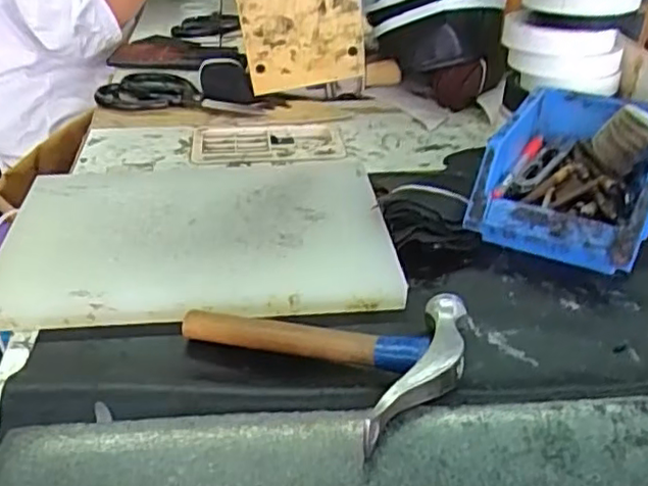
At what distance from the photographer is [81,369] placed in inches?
15.87

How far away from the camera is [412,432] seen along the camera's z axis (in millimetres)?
353

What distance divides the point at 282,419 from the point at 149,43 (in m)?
0.662

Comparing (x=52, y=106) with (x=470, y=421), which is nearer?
(x=470, y=421)

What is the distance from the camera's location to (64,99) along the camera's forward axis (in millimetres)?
1024

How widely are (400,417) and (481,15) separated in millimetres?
493

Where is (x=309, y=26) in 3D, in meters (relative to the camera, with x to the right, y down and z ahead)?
(-0.015, -0.217, 0.685)

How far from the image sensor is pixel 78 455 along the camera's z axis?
333 mm

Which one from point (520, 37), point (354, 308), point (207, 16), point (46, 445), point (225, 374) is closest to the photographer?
point (46, 445)

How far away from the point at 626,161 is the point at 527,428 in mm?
263

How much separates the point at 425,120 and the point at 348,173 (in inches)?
6.05

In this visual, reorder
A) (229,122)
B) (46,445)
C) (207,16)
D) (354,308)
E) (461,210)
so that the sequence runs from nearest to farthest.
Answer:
(46,445) → (354,308) → (461,210) → (229,122) → (207,16)

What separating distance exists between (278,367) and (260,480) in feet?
0.298

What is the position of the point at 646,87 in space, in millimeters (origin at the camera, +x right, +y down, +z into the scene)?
(289, -139, 628)

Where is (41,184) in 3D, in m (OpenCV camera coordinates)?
(-0.246, -0.051, 0.574)

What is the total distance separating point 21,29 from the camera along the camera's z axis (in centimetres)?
106.1

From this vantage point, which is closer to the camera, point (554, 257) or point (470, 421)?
point (470, 421)

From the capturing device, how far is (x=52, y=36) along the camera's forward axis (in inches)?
38.15

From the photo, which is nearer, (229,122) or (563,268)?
(563,268)

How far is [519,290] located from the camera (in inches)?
18.79

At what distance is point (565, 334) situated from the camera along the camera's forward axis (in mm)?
445

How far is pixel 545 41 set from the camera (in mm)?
601

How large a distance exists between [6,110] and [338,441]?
92.8cm
